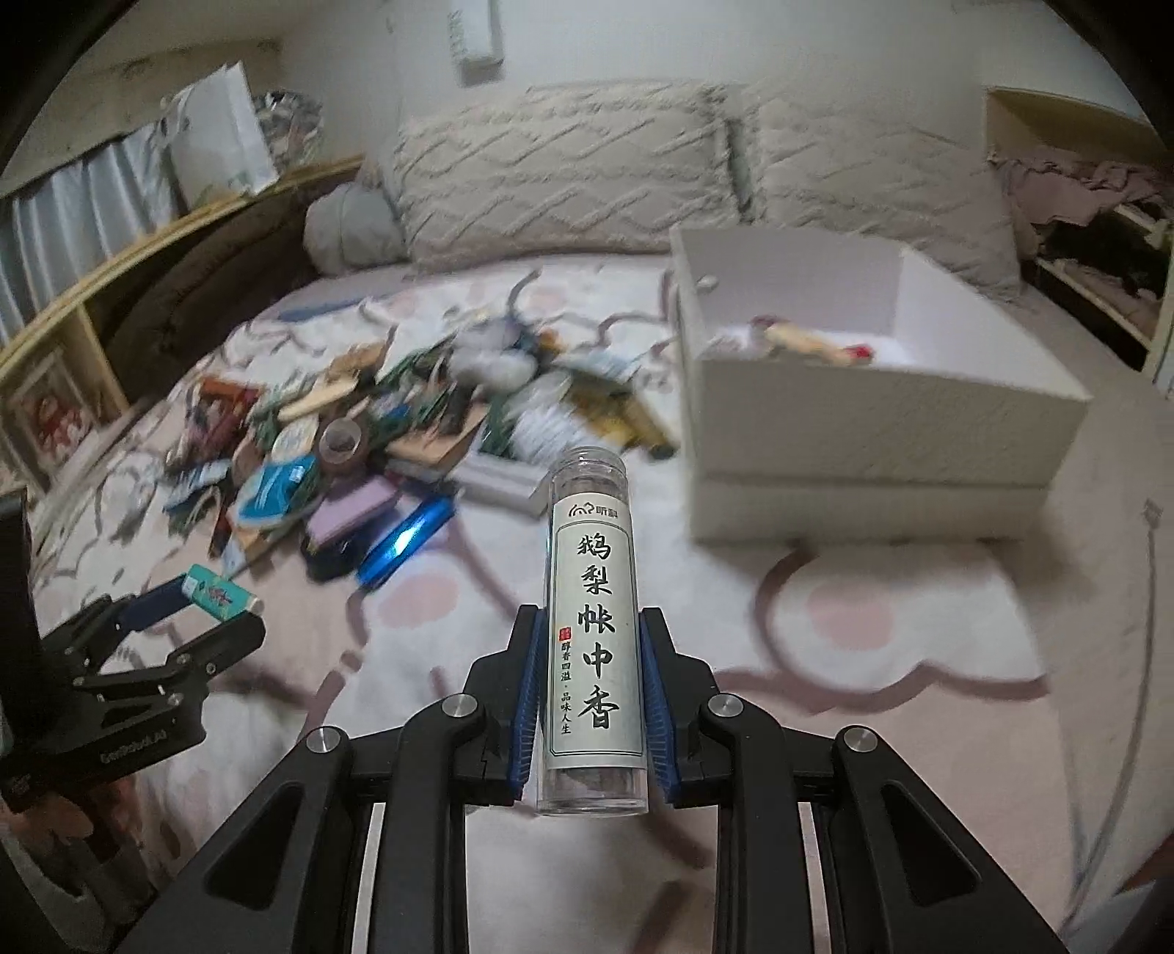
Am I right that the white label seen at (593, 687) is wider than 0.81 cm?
yes
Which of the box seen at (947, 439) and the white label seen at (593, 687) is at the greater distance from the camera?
the box
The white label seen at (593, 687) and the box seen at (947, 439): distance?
8.4 in
